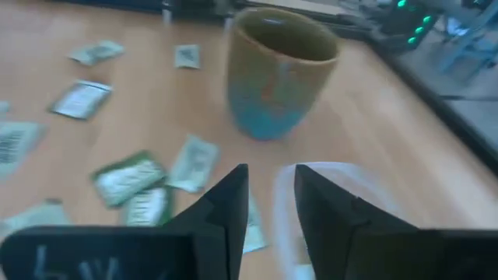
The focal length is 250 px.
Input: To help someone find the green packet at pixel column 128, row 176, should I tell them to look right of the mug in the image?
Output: no
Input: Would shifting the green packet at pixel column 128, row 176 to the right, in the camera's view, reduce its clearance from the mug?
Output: yes
